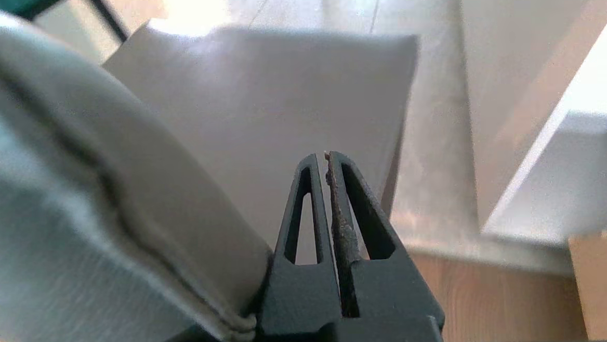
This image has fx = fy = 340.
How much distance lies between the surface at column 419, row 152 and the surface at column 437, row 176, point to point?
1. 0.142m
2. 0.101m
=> 2
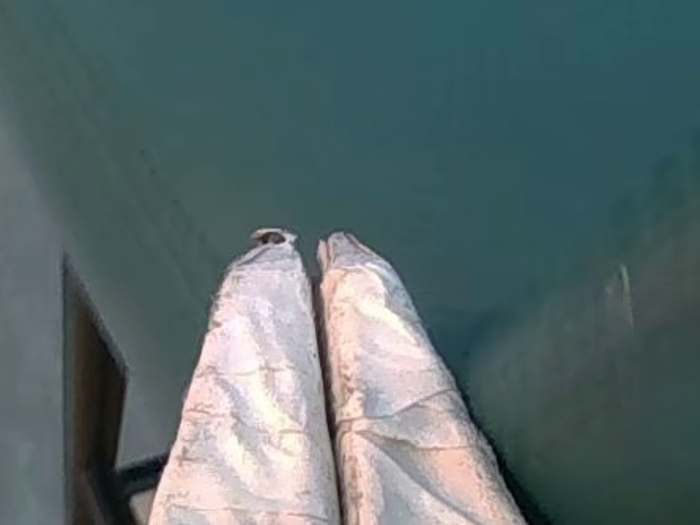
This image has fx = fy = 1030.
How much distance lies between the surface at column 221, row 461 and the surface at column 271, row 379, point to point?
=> 0.012m
